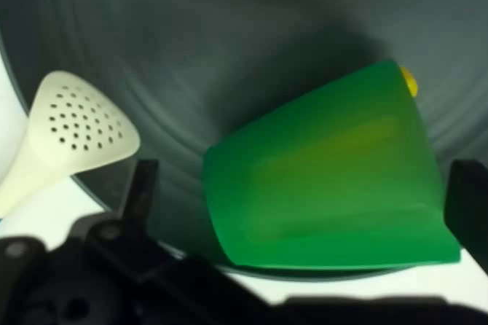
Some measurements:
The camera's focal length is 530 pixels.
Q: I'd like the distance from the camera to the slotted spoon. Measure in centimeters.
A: Looking through the camera, the slotted spoon is about 19.0 cm away.
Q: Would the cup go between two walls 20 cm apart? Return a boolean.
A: true
